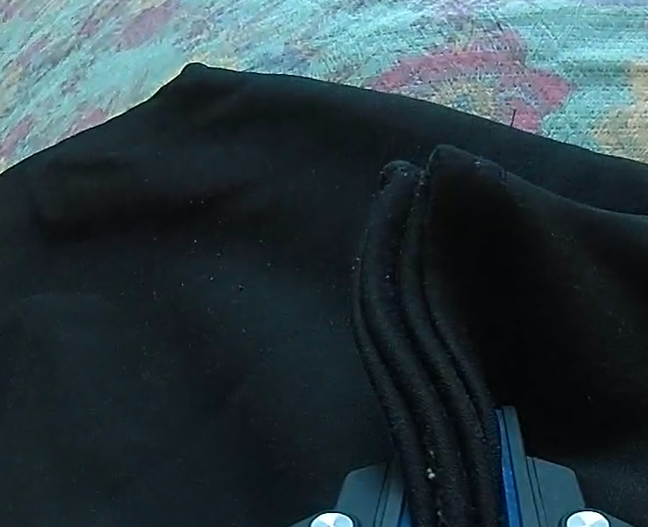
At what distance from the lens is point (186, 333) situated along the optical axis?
195 millimetres

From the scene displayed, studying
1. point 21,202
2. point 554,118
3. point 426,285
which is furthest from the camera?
point 21,202

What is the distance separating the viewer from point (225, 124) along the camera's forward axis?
0.228 m

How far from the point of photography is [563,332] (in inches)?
4.40

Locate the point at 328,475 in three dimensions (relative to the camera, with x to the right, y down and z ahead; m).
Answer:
(-0.001, 0.058, 0.141)

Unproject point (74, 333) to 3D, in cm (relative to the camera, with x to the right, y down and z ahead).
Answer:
(-11.6, 2.9, 22.4)

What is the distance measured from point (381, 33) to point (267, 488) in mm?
205

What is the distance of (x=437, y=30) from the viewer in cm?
22.7

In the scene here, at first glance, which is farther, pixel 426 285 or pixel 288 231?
pixel 288 231

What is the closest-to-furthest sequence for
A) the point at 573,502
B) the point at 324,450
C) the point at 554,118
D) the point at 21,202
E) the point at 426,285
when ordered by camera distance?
the point at 573,502, the point at 426,285, the point at 324,450, the point at 554,118, the point at 21,202

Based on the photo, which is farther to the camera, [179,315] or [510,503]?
[179,315]

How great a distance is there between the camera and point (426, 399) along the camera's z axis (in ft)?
0.314

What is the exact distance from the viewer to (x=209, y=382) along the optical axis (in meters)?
0.179

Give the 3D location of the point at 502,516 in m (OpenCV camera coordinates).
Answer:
(0.028, 0.042, 0.078)

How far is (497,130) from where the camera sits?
6.56 inches

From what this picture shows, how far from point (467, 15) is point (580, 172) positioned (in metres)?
0.120

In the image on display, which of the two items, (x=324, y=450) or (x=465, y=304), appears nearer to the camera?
(x=465, y=304)

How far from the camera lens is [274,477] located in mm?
151

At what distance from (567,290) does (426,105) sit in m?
0.097

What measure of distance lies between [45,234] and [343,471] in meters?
0.220

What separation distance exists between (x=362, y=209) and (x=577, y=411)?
3.83 inches

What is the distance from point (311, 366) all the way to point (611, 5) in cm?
19.6

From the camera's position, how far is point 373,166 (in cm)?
18.3
